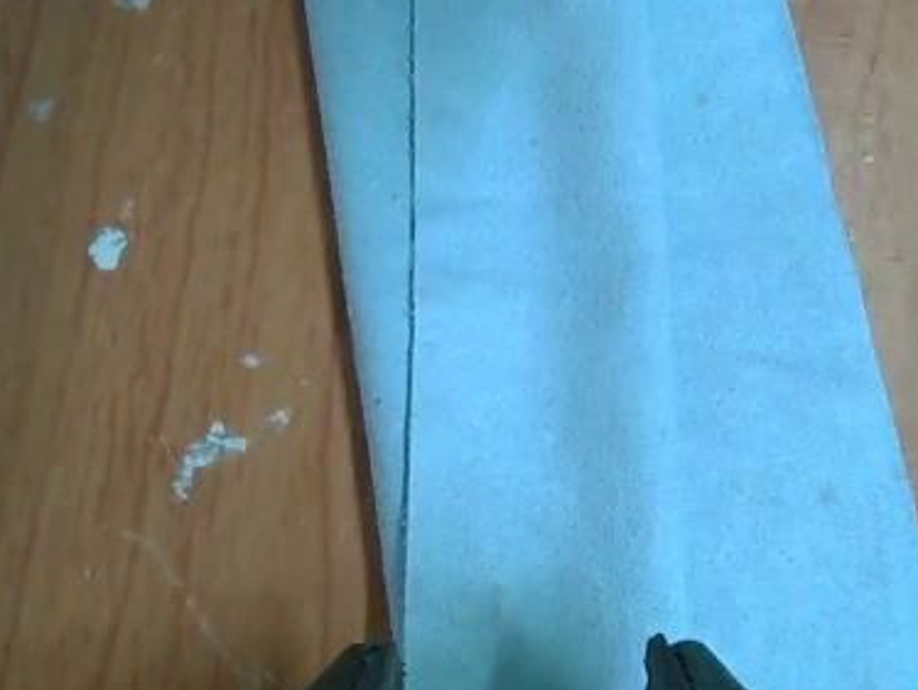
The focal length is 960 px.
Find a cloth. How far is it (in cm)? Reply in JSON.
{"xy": [632, 435], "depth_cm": 11.5}
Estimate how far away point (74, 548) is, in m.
0.104
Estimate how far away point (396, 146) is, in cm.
11.5
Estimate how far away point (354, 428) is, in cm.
11.2
